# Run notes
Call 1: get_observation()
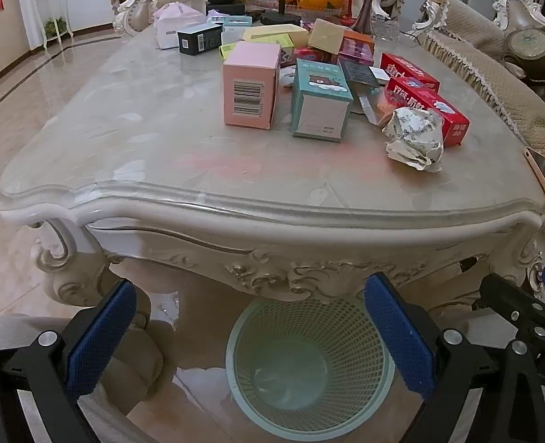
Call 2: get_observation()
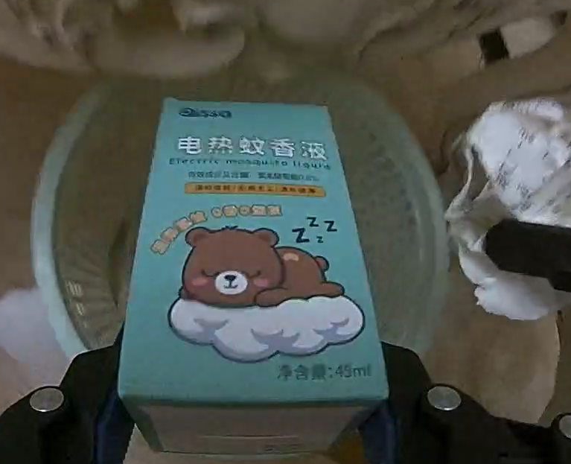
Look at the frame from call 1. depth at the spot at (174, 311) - 62.0 centimetres
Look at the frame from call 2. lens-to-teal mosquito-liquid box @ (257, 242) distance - 9.2 centimetres
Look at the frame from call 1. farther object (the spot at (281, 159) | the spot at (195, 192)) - the spot at (281, 159)
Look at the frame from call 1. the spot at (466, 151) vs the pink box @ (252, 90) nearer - the pink box @ (252, 90)
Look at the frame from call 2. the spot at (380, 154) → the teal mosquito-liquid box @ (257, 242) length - 24.9 centimetres
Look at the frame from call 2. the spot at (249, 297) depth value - 8.3 centimetres
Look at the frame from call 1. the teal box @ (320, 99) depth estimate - 21.9 centimetres
